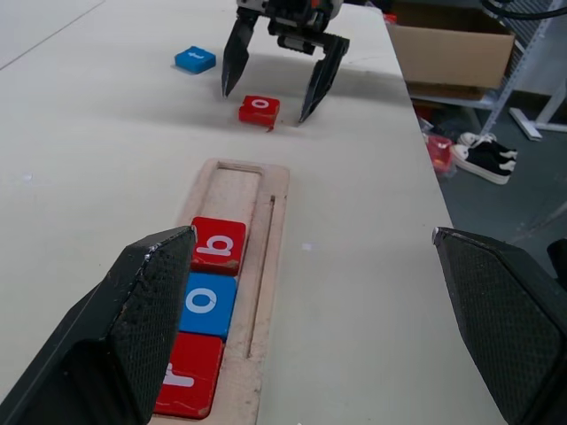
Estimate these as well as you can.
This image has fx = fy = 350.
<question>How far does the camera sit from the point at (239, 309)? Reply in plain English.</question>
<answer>Close to 15.9 cm.</answer>
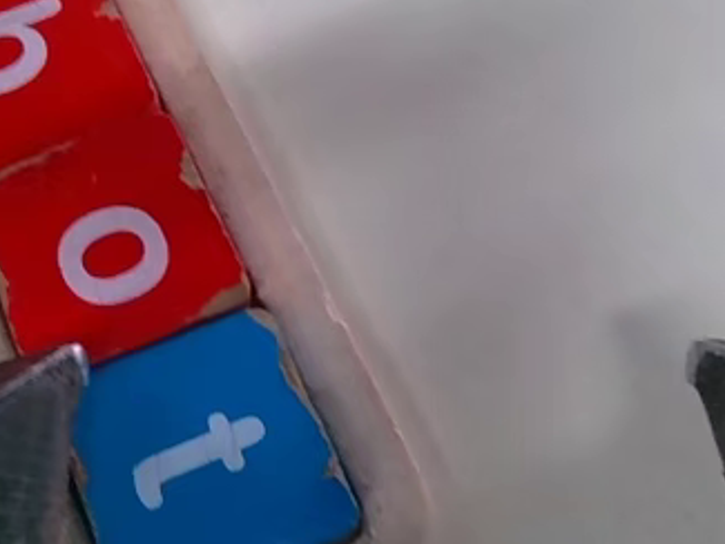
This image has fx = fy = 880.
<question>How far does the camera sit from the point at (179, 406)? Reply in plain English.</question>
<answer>Close to 10.4 cm.</answer>
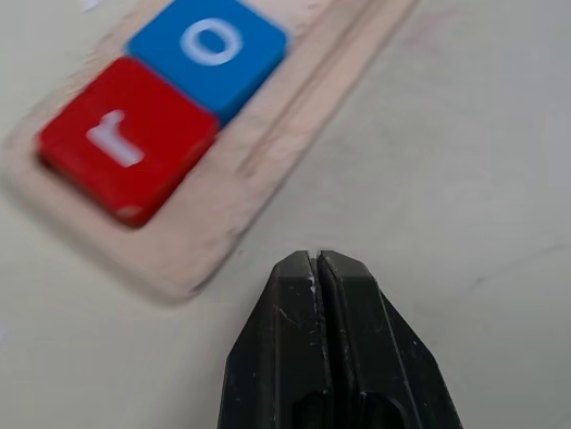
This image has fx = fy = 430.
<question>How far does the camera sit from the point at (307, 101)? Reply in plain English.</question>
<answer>Close to 11.4 cm.</answer>
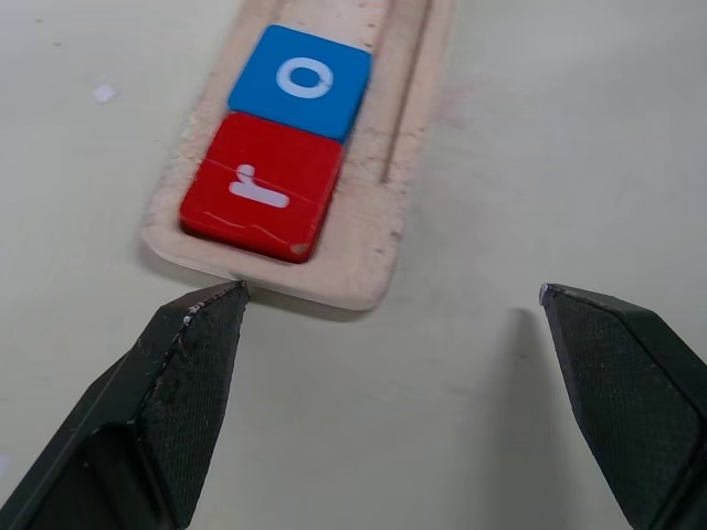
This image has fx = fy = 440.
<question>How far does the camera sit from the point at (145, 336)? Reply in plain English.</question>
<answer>Close to 6.9 cm.</answer>
